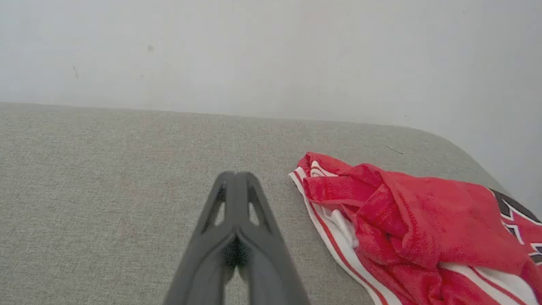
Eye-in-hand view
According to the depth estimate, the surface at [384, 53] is 54.4 centimetres from the camera.
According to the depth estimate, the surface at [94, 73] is 51.5 centimetres from the camera.
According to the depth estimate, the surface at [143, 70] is 52.0 centimetres from the camera.
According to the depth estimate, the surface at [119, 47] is 49.6 centimetres from the camera.
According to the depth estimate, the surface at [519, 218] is 30.3 centimetres from the camera.
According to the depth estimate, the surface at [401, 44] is 53.9 centimetres from the camera.
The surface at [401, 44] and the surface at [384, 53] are 2.7 centimetres apart.
